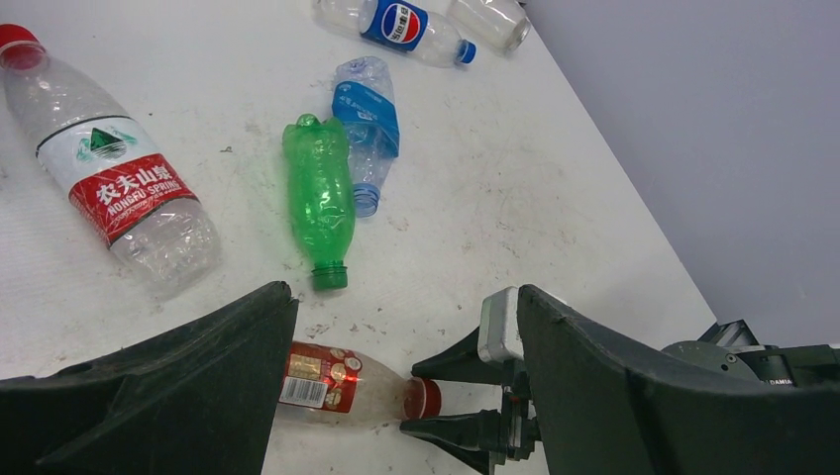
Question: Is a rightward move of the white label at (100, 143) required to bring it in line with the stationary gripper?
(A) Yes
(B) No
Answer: A

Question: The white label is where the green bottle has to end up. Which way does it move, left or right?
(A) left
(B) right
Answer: A

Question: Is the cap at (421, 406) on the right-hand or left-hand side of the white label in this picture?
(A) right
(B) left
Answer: A

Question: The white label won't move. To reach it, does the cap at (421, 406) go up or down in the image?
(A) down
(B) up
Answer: B

